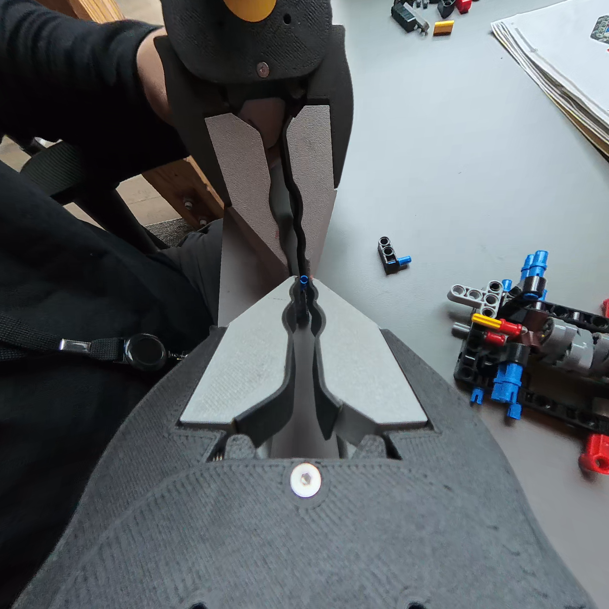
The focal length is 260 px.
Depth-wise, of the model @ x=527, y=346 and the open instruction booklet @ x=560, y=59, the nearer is the model.
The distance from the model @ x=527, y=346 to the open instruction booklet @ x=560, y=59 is 25.1 centimetres.
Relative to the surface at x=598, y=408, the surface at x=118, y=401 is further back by 6.3 centimetres.
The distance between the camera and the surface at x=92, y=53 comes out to 19.8 centimetres.
